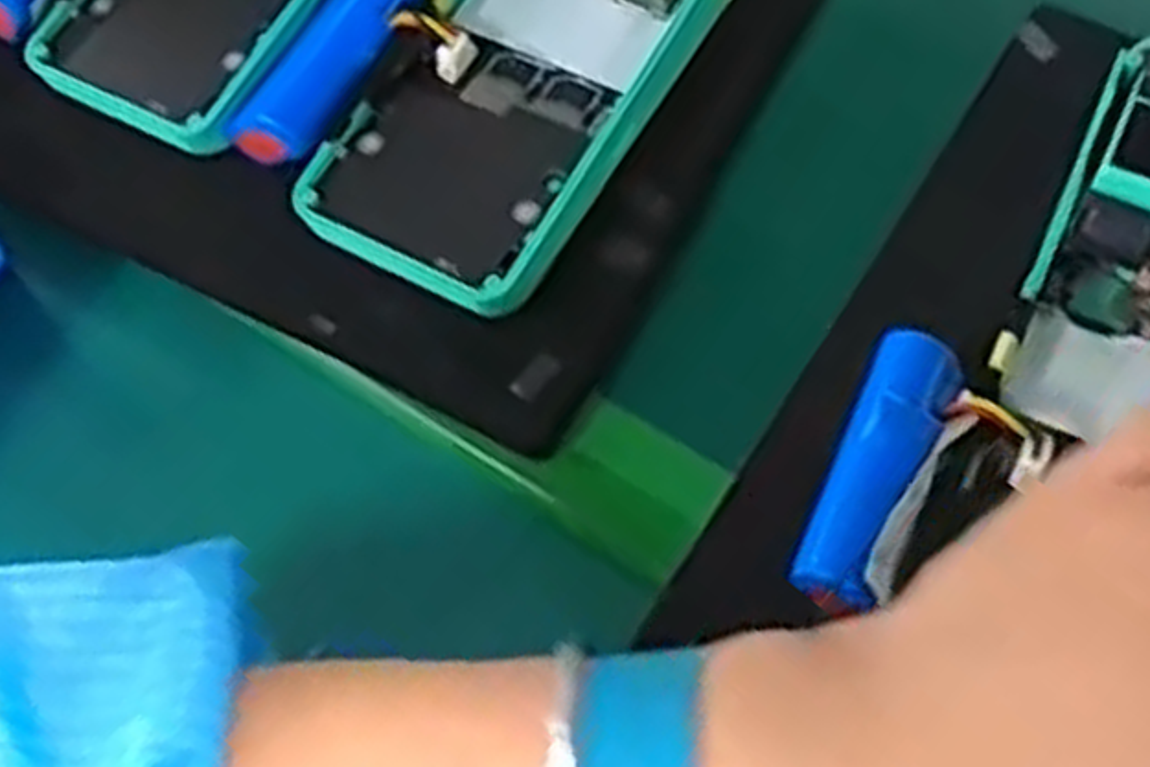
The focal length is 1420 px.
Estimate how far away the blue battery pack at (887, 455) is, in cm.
33.3
